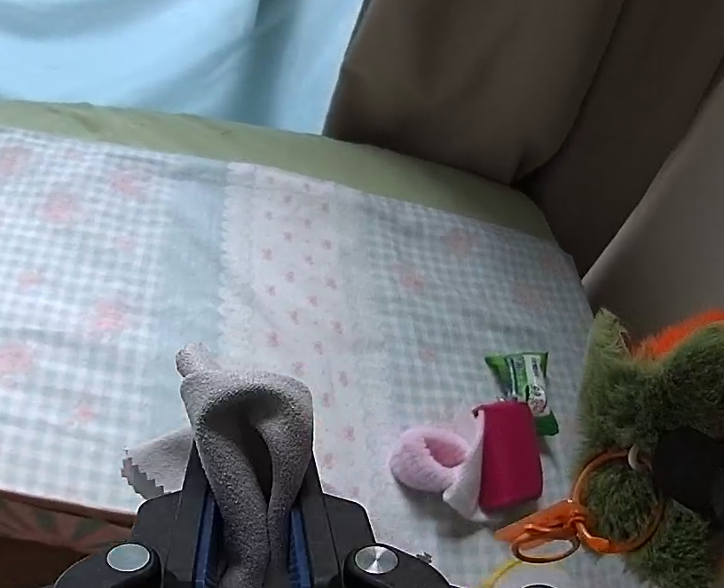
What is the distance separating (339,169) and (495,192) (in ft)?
0.957

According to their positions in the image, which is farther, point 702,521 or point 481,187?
point 481,187

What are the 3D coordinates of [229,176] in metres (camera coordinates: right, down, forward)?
(-0.168, -0.153, 0.682)

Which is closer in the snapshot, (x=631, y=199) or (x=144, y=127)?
(x=144, y=127)

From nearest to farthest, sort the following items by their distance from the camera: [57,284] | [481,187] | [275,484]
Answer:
1. [275,484]
2. [57,284]
3. [481,187]

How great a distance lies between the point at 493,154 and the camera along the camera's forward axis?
0.880m

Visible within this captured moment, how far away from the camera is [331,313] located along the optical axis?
0.598 m

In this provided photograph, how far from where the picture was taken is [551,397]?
63.0cm

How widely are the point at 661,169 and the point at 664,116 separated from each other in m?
0.102

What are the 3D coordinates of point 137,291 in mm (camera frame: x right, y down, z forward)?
(-229, -4, 528)

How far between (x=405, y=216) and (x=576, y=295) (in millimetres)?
284

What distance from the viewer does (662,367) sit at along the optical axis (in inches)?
4.69

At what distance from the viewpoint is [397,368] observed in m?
0.580

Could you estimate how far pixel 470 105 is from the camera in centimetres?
80.7

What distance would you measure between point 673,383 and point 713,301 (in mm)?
784

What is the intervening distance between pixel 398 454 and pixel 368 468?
3.2cm

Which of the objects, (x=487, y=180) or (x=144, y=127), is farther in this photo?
(x=487, y=180)

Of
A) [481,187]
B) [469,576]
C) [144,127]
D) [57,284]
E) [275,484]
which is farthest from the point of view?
[481,187]

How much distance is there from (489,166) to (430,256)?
0.285 m

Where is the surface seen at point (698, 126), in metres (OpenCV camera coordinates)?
(0.586, -0.281, 0.771)

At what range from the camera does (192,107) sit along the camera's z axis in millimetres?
988

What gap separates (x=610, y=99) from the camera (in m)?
0.799

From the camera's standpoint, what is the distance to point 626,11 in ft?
2.294
